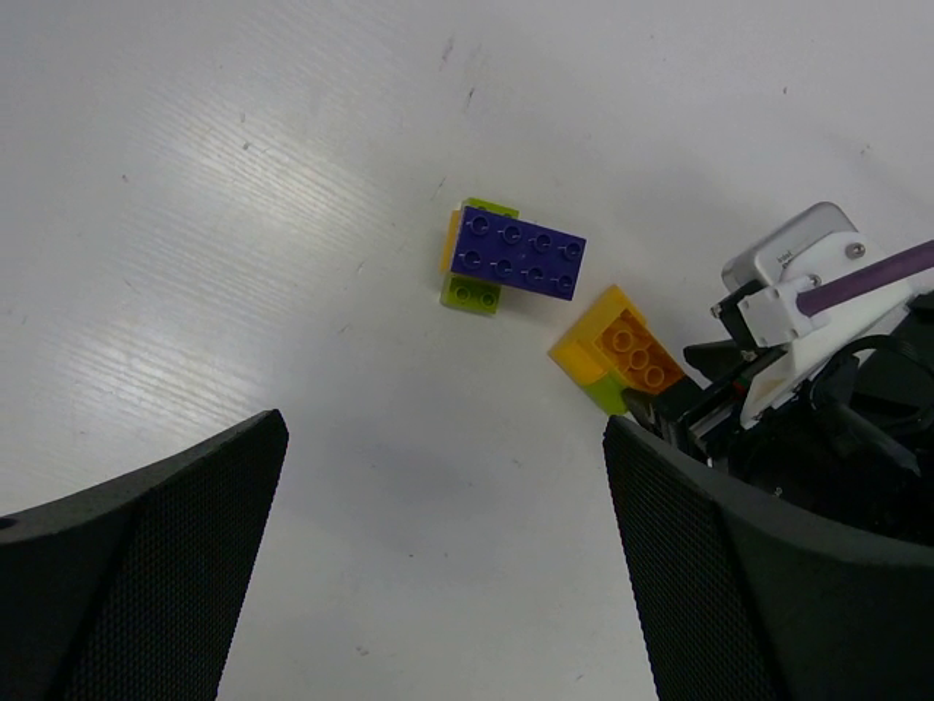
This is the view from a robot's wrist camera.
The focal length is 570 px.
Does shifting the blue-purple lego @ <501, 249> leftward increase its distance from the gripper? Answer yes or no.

No

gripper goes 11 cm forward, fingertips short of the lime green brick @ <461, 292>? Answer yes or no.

Yes

